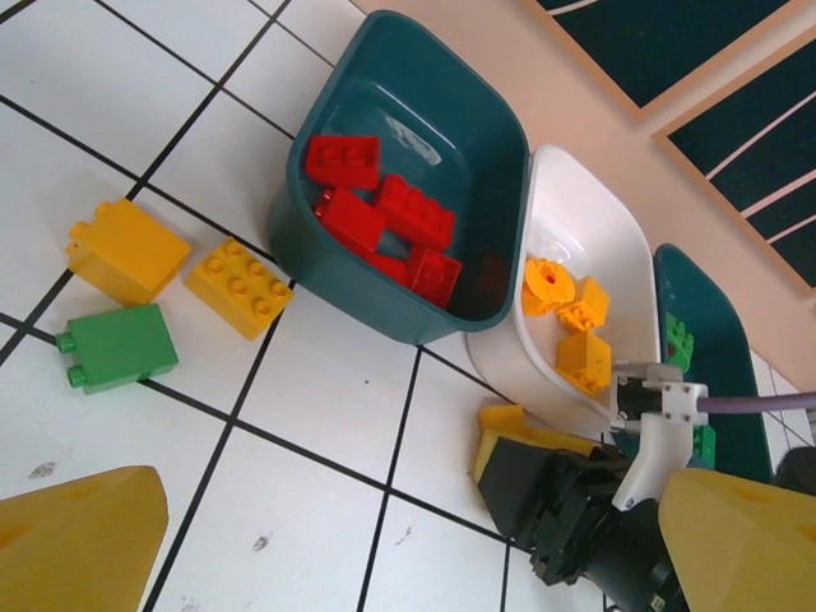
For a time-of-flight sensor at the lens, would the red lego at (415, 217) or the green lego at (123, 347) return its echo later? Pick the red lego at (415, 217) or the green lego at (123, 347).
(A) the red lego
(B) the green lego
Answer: (A) the red lego
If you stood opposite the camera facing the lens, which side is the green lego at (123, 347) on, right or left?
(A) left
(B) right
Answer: (B) right
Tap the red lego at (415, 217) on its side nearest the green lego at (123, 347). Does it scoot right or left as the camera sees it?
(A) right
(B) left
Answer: (A) right
